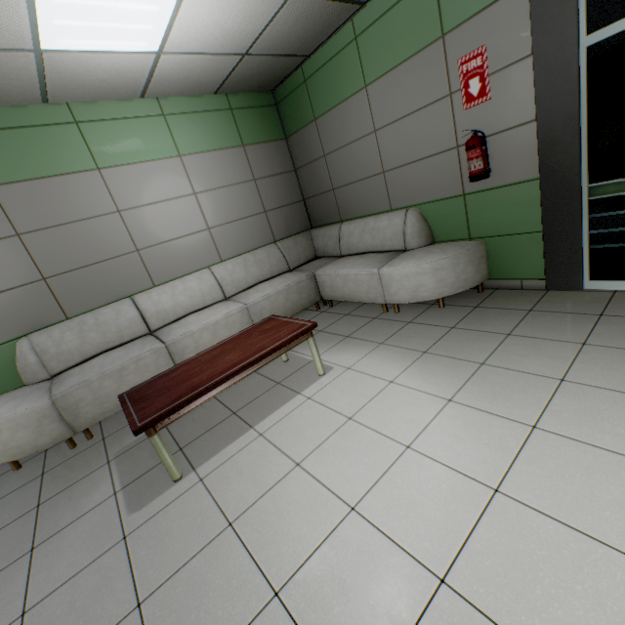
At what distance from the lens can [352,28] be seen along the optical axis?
3.63 m

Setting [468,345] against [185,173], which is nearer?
[468,345]

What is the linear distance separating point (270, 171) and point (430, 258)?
307 cm

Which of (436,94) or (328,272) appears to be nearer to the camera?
(436,94)

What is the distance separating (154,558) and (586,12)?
15.2 ft

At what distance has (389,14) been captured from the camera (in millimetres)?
3281

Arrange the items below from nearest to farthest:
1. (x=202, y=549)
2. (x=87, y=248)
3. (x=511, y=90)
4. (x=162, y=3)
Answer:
(x=202, y=549), (x=162, y=3), (x=511, y=90), (x=87, y=248)

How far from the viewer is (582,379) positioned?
199 centimetres

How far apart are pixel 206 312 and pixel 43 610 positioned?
2.85 metres

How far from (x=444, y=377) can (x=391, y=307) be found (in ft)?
5.71

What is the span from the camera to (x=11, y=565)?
195 centimetres

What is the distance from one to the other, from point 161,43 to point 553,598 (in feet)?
15.2

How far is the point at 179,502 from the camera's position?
6.66ft

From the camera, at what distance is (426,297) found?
11.5 ft

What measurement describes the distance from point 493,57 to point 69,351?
5.13 metres

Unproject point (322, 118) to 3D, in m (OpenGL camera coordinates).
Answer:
(0.15, 2.78, -4.48)

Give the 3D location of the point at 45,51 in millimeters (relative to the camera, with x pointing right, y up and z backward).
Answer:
(-2237, 2188, -2617)

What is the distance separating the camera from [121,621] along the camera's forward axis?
1456 millimetres

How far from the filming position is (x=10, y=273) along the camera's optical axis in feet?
10.8

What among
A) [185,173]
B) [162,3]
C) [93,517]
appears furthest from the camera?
[185,173]

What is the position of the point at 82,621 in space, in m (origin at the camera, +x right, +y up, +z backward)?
(-1.11, -1.49, -1.51)

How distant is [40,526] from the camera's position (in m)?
2.20
